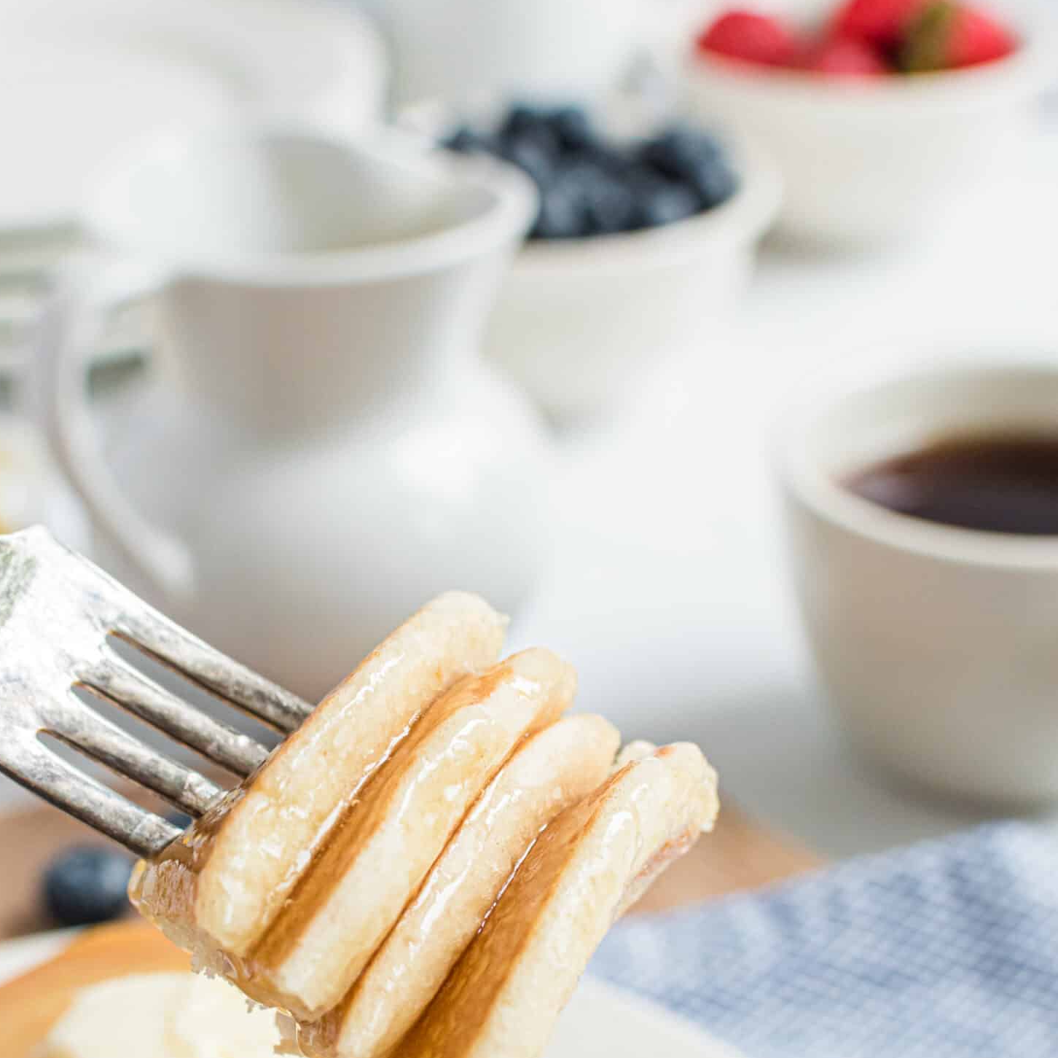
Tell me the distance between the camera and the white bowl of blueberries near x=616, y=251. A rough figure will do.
29 inches
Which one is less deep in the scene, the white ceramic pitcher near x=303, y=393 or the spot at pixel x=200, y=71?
The white ceramic pitcher near x=303, y=393
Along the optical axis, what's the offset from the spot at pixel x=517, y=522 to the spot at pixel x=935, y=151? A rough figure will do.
7 inches
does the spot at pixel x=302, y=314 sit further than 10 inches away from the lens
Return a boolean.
True
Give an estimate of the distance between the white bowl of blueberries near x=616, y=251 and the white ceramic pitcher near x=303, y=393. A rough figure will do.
5 inches
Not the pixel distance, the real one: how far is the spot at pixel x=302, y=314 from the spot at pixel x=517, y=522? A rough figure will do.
3 inches
